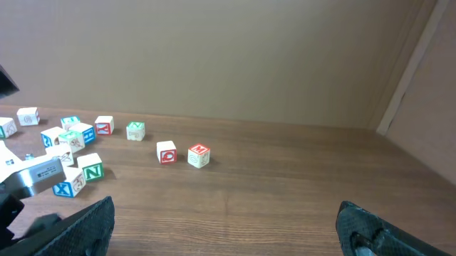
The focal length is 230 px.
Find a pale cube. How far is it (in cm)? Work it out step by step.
Pixel: (27, 113)
Edges: (27, 107), (29, 125)
Span in pixels = √((29 − 27)² + (125 − 107)²) = 18 px
True span ≈ 3.9 cm
Distance = focal length × true span / span in pixels = 230 × 3.9 / 18 = 49.8 cm
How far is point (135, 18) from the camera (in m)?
0.515
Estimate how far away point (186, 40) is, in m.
0.546
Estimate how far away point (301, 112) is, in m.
0.653
